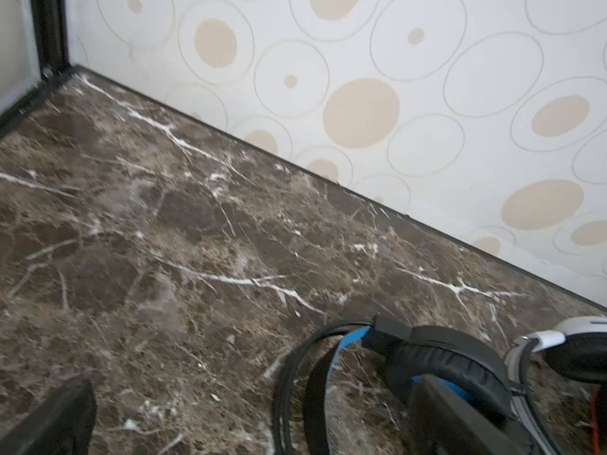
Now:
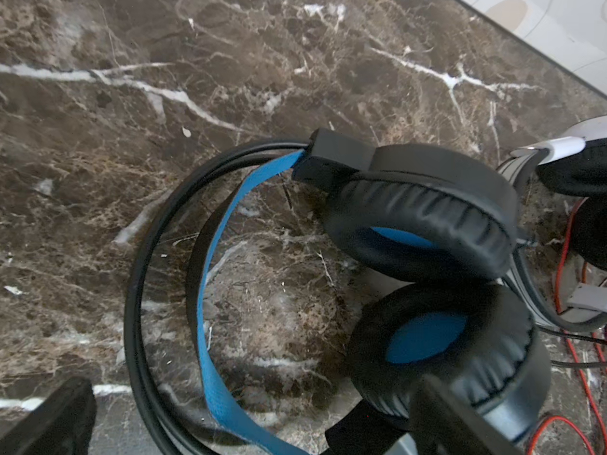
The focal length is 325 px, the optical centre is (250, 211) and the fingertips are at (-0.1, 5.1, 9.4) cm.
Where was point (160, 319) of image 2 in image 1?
[289, 432]
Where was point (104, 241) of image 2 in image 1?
[258, 374]
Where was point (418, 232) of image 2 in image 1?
[444, 376]
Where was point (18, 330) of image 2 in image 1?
[216, 423]
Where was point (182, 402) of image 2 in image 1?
out of view
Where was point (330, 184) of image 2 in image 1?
[385, 349]
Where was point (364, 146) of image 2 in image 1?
[405, 326]
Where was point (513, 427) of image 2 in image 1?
out of view
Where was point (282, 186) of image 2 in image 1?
[353, 351]
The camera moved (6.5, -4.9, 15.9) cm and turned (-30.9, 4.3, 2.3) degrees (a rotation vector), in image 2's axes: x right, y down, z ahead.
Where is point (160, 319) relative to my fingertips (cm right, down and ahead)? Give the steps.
Same point in image 1: (289, 432)
Lens distortion: small
Corrected for the turn = (289, 432) rotated by (30.9, -4.3, -2.3) degrees = (263, 228)
Shift in x = 263 - 160 = 103 px
Pixels from centre = 263 - 250 = 13 px
Depth = (focal length · move right - pixels from centre · move ahead) / shift = (325 · 6.5 - 13 · 15.9) / 103 = (2112.5 - 206.7) / 103 = 1905.8 / 103 = 18.5 cm
Right of the camera ≈ -5.1 cm
Down from the camera ≈ 5.7 cm
Offset = (right, down, depth) - fingertips = (-5.1, 5.7, 18.5) - (-0.1, 5.1, 9.4) = (-5.0, 0.6, 9.1) cm
Would closing now pinch that exact spot? no
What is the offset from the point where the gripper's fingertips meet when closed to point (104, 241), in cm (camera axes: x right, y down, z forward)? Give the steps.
Same point in image 1: (258, 374)
Lens distortion: small
Corrected for the turn = (258, 374) rotated by (30.9, -4.3, -2.3) degrees = (236, 187)
Shift in x = 236 - 104 = 132 px
Pixels from centre = 236 - 250 = -14 px
Depth = (focal length · move right - pixels from centre · move ahead) / shift = (325 · 6.5 - (-14) · 15.9) / 132 = (2112.5 - (-222.6)) / 132 = 2335.1 / 132 = 17.7 cm
Right of the camera = (x - centre x) · depth / focal length = (104 - 250) · 17.7 / 325 = -8.0 cm
Down from the camera = (y - centre y) · depth / focal length = (241 - 211) · 17.7 / 325 = 1.6 cm
Offset = (right, down, depth) - fingertips = (-8.0, 1.6, 17.7) - (-0.1, 5.1, 9.4) = (-7.9, -3.5, 8.3) cm
Would closing now pinch that exact spot? no
